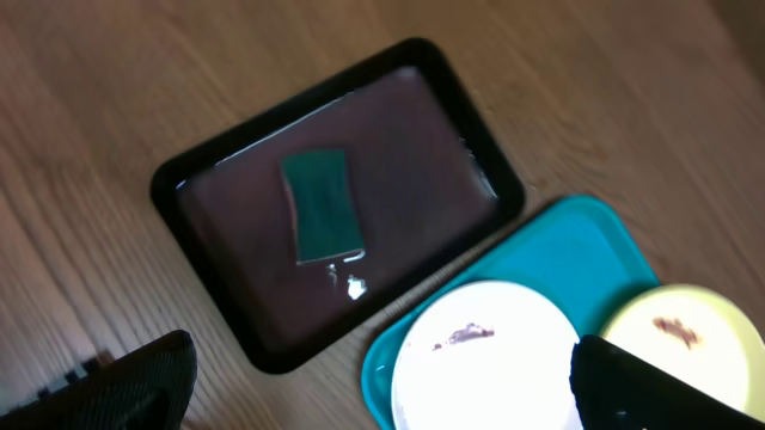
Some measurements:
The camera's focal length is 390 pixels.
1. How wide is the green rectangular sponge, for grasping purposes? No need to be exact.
50 mm
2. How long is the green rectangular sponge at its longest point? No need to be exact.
97 mm
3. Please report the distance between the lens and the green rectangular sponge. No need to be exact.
348 mm
